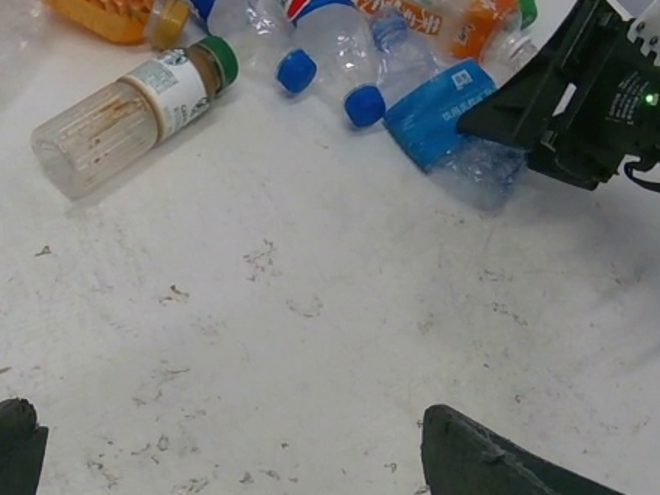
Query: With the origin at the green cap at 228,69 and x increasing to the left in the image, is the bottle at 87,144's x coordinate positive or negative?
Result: Positive
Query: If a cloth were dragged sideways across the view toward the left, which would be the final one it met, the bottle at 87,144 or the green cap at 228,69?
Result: The bottle
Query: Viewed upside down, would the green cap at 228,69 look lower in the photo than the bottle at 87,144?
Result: Yes
